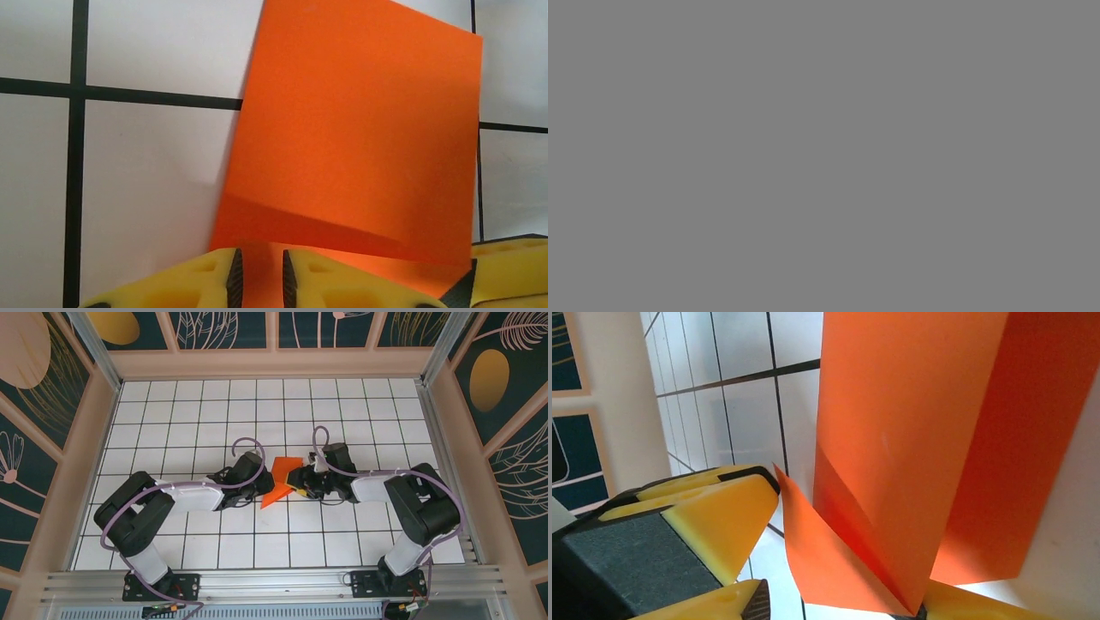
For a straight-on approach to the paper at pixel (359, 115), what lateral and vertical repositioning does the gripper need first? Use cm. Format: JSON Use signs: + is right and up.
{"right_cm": 4.1, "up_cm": 1.4}

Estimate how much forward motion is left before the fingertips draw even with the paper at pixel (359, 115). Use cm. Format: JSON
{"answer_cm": 6.8}

